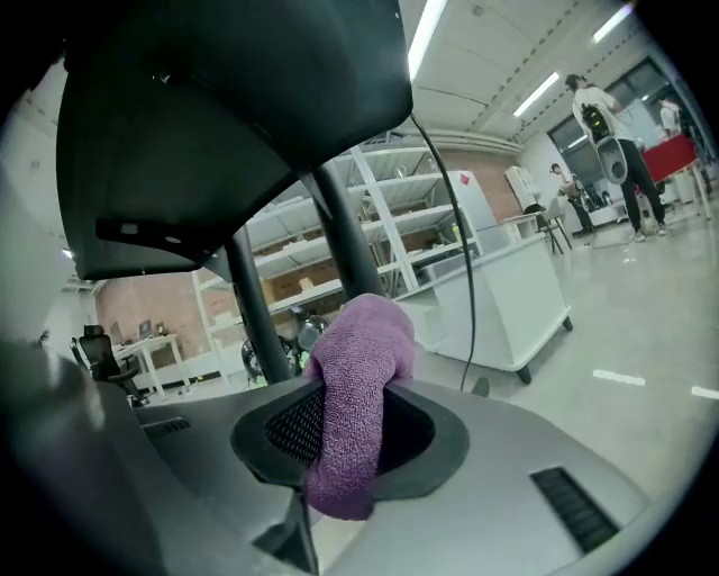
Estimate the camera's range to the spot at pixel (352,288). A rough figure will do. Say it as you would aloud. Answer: twenty centimetres
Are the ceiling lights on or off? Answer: On
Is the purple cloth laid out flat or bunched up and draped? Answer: Bunched up and draped
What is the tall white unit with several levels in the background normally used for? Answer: Storing things on shelves
